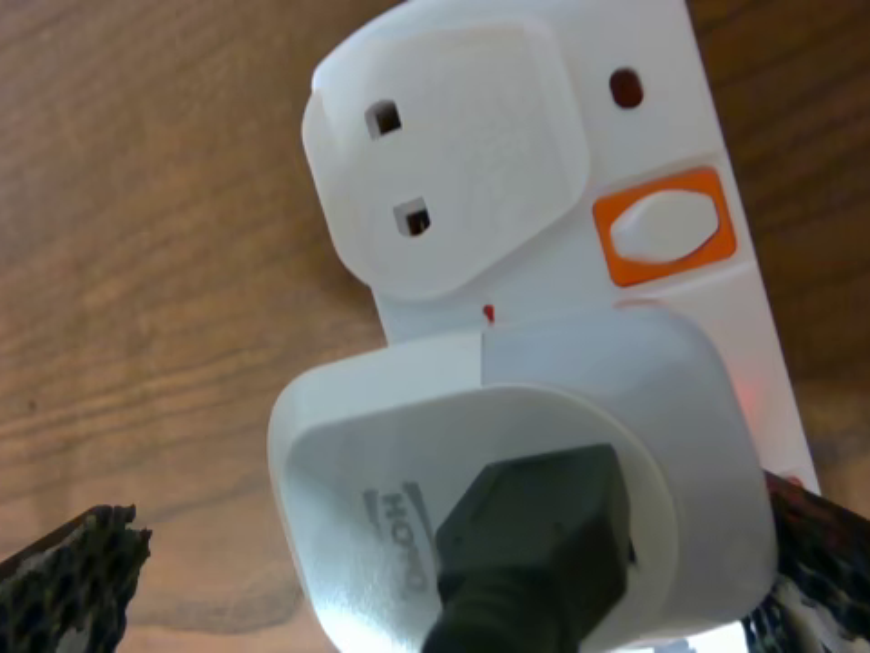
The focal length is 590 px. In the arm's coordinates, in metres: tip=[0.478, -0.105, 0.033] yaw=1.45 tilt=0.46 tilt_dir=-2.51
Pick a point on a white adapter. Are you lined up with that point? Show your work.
White adapter: pixel (519, 156)
Going straight down, the gripper lands at: (401, 539)
Gap right in the picture ~ 0.015 m
Gap up in the picture ~ 0.062 m
Picture right, in the arm's axes = (cos(yaw), sin(yaw)) = (cos(1.45), sin(1.45)) = (0.121, 0.993)
Picture up, in the arm's axes = (-sin(yaw), cos(yaw)) = (-0.993, 0.121)
Move = gap right * picture right + gap up * picture up = 0.015 * (0.121, 0.993) + 0.062 * (-0.993, 0.121) = (-0.060, 0.022) m
Target = tip + move = (0.478, -0.105) + (-0.060, 0.022) = (0.418, -0.083) m
Length of the move = sqrt((-0.060)**2 + 0.022**2) = 0.064 m
Lined up (within 0.02 m)? 0.064 >= 0.02, so no
